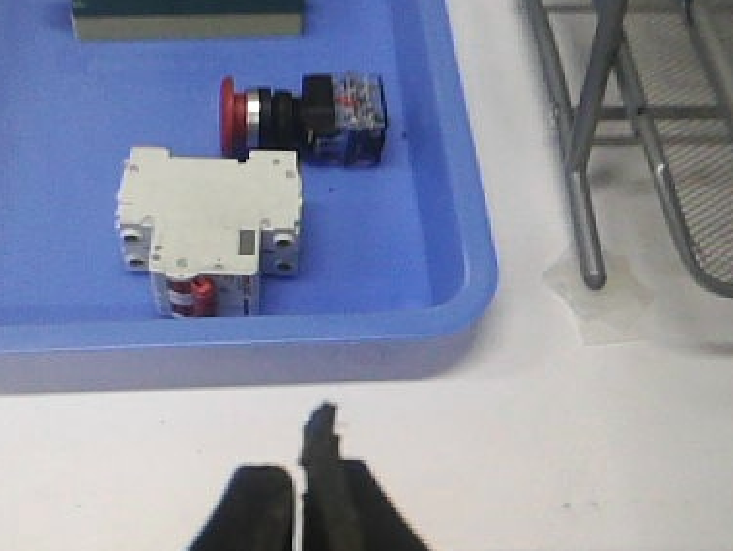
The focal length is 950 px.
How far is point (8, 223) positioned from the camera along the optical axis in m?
0.42

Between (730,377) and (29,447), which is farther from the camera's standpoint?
(730,377)

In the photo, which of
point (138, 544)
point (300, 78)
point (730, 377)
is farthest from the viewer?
point (300, 78)

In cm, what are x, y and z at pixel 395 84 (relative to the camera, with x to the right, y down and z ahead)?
(1.4, -9.7, 49.0)

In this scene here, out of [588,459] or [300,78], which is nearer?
[588,459]

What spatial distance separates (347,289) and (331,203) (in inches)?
1.86

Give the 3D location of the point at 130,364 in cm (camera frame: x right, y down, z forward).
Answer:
(-9.6, 3.6, 37.9)

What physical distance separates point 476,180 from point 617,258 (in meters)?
0.08

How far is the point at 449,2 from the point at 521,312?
0.670ft

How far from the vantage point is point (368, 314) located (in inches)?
14.88

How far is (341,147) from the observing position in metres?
0.45

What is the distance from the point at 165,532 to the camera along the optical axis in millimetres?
352

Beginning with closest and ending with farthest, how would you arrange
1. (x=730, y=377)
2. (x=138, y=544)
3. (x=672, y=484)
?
(x=138, y=544) < (x=672, y=484) < (x=730, y=377)

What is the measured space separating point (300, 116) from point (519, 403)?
0.531 ft

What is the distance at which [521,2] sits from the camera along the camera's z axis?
0.53 meters

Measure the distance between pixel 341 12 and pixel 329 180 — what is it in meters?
0.12

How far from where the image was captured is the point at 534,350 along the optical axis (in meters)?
0.41

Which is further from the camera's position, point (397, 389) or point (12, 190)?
point (12, 190)

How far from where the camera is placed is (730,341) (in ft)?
1.39

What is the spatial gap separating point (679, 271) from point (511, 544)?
0.16 m

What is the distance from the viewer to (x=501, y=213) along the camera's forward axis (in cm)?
45.2

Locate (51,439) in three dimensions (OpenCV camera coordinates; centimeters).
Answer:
(-12.5, 6.5, 36.9)

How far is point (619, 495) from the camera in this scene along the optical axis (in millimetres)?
373
